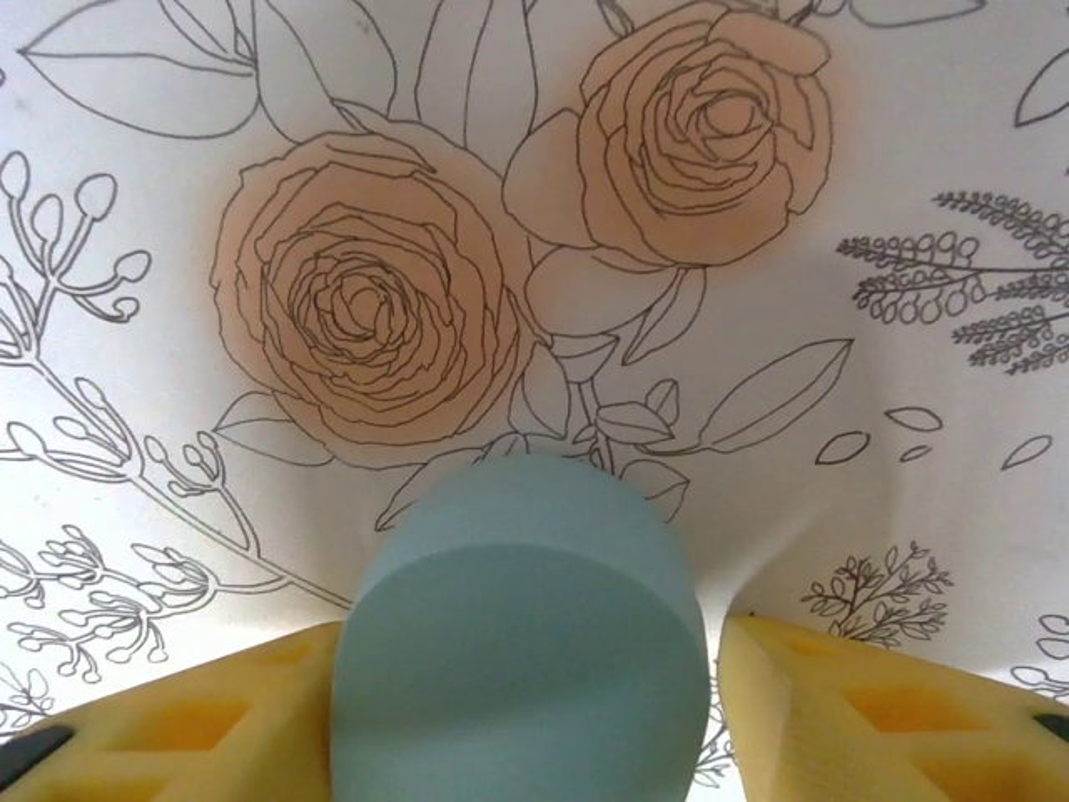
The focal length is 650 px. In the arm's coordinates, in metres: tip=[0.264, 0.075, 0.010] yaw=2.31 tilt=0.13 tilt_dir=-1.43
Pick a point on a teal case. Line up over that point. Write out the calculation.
Teal case: at (520, 602)
Where the gripper would land: (547, 649)
Error right in the picture ≈ -0.001 m
Error up in the picture ≈ 0.020 m
Picture right, in the arm's axes = (cos(yaw), sin(yaw)) = (cos(2.31), sin(2.31)) = (-0.674, 0.739)
Picture up, in the arm's axes = (-sin(yaw), cos(yaw)) = (-0.739, -0.674)
Move = error right · picture right + error up · picture up = -0.001 · (-0.674, 0.739) + 0.020 · (-0.739, -0.674) = (-0.014, -0.014) m
Target = tip + move = (0.264, 0.075) + (-0.014, -0.014) = (0.250, 0.061) m
Length of the move = √((-0.014)² + (-0.014)²) = 0.01980 m
Lined up to begin with (within 0.02 m)? 0.01980 < 0.02, so yes
